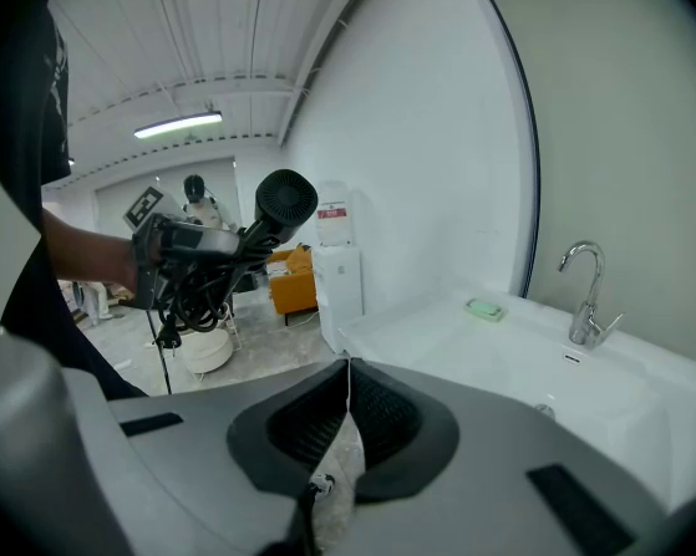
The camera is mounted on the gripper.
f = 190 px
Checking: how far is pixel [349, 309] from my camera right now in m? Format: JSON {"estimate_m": 1.4}
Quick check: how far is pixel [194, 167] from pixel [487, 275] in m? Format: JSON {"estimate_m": 4.5}
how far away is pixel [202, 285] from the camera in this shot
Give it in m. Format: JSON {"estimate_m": 0.2}
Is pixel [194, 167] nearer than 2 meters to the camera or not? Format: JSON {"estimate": false}
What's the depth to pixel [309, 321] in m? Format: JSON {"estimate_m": 1.9}
